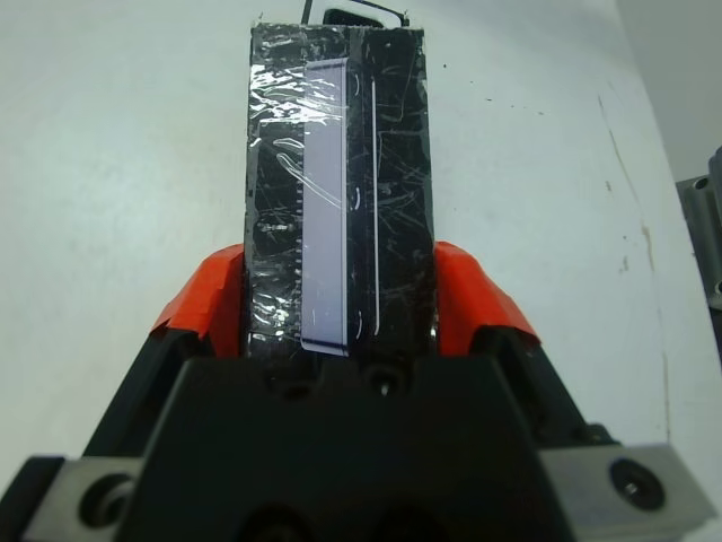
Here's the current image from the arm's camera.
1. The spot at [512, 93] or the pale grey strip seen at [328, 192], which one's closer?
The pale grey strip seen at [328, 192].
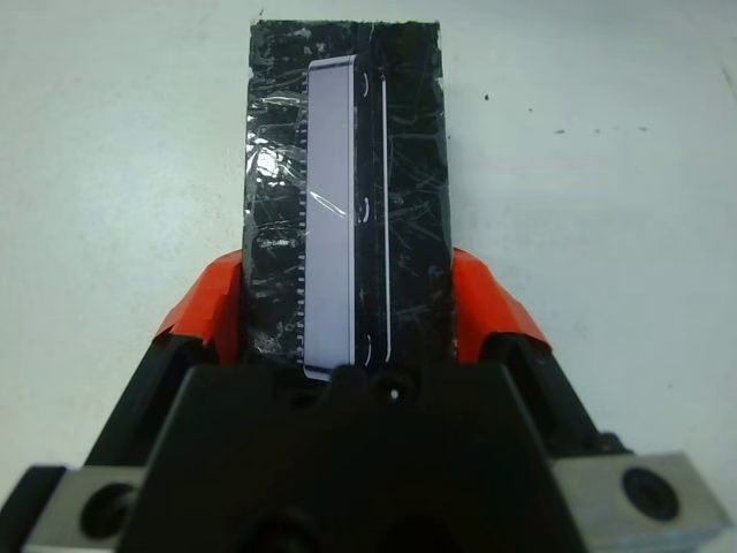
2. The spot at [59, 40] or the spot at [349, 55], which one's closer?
The spot at [349, 55].
